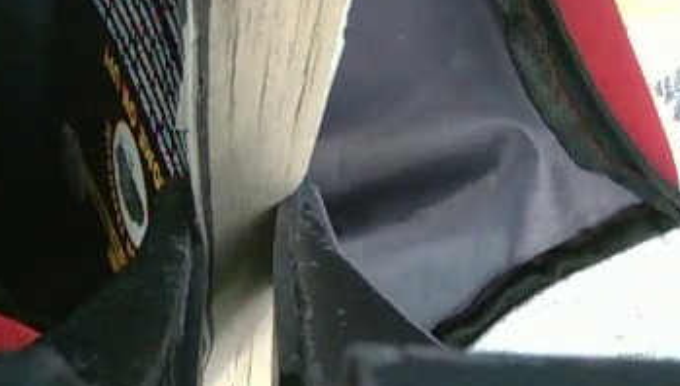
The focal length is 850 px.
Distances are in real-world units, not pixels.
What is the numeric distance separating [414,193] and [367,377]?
1.138 ft

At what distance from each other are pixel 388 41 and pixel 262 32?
0.252 metres

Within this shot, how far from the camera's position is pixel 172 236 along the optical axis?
0.111 metres

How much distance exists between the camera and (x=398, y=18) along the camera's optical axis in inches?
14.15

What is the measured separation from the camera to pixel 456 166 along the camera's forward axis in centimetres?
38.6

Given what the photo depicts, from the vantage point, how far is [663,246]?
47.1cm

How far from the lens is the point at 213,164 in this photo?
0.122 meters

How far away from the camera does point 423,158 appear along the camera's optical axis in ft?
1.244

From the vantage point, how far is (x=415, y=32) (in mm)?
363

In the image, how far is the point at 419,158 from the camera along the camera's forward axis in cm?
37.8

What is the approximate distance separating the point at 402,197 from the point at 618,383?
13.54 inches

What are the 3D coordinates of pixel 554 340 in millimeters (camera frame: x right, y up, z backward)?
(107, -73, -456)

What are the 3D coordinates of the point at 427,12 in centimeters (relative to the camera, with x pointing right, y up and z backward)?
(3.7, 7.8, -36.3)

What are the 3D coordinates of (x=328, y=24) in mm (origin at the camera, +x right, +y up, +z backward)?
(-2, 23, -114)

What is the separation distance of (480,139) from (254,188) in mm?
272

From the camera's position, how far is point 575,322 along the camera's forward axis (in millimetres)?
459

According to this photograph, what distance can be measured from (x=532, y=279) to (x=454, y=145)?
8.3 centimetres

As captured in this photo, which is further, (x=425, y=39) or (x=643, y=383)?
(x=425, y=39)

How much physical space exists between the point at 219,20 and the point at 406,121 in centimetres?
26.5
